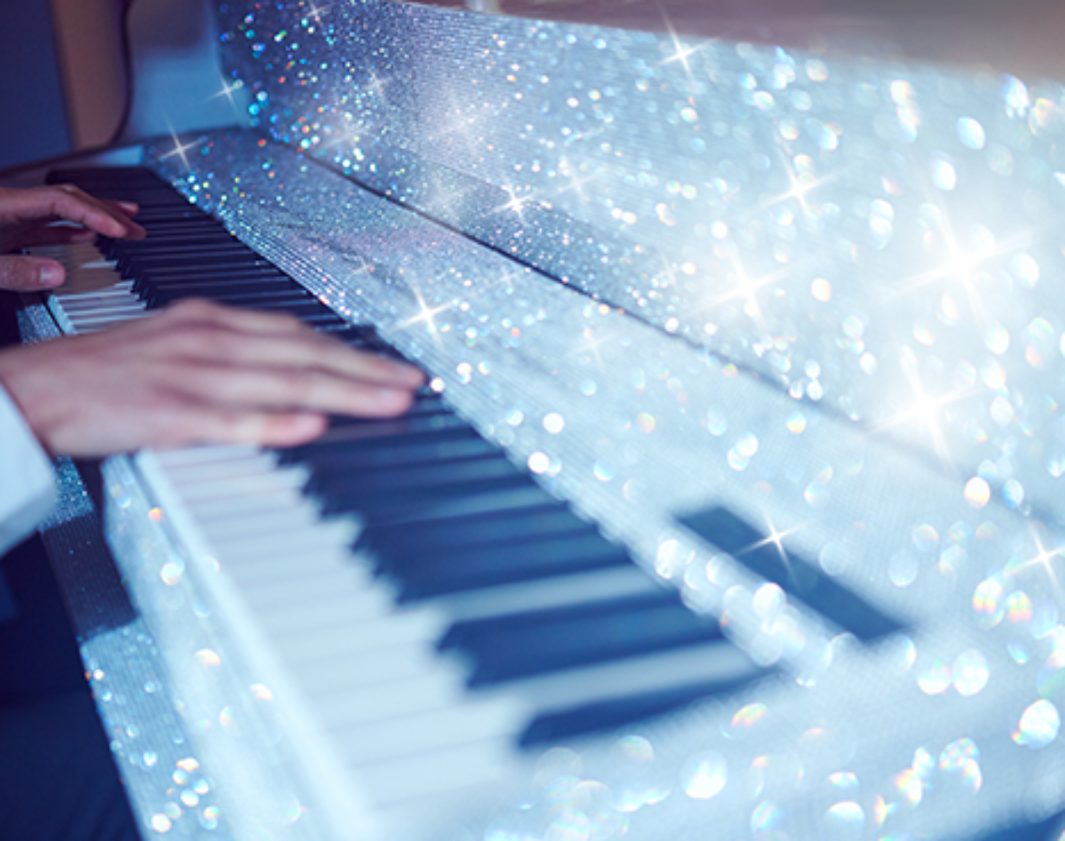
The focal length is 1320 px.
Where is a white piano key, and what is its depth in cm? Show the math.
Pixel: (430, 730)
Edge pixels: (339, 746), (524, 714)
Size in the image = √((524 − 339)² + (746 − 714)²) = 188 px
Physical size ≈ 5.5 cm
Distance from the camera = focal length × physical size / size in the image = 1320 × 5.5 / 188 = 38.6 cm
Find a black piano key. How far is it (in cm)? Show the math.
Pixel: (574, 636)
Edge pixels: (442, 650), (714, 622)
Size in the image = √((714 − 442)² + (650 − 622)²) = 273 px
Physical size ≈ 8.5 cm
Distance from the camera = focal length × physical size / size in the image = 1320 × 8.5 / 273 = 41.1 cm
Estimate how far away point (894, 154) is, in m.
0.439
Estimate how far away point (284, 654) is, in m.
0.409
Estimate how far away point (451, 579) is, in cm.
43.5
